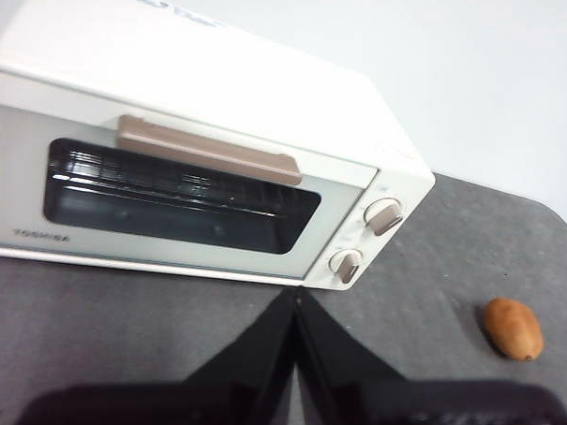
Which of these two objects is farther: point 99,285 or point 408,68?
point 408,68

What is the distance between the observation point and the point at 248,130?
0.323 metres

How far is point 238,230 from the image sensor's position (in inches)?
16.52

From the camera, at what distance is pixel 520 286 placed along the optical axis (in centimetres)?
72.4

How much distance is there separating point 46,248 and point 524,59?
0.822 m

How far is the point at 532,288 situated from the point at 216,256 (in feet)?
1.950

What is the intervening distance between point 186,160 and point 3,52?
0.130 metres

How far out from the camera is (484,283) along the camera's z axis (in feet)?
2.254

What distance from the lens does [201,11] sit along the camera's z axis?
642 millimetres

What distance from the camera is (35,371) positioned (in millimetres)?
341

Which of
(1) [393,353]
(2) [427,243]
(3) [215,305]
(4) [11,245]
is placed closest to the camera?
(4) [11,245]

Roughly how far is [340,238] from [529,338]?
307 millimetres

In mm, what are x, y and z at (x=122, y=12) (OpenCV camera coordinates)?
(-146, -181, 391)

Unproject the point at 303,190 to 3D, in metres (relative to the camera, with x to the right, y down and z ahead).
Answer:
(0.018, -0.020, 0.386)

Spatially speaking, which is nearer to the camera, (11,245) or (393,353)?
(11,245)

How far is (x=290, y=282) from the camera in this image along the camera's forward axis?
0.472m

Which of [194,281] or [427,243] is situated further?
[427,243]

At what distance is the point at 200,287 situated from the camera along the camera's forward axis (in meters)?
0.462

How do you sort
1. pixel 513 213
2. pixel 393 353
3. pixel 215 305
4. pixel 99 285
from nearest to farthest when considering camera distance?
1. pixel 99 285
2. pixel 215 305
3. pixel 393 353
4. pixel 513 213

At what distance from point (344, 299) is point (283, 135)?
0.271m

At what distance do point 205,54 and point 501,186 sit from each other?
0.849 meters

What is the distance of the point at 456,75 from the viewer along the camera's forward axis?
0.778m

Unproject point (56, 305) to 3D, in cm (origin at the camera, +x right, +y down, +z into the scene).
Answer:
(-20.2, 8.3, 38.6)
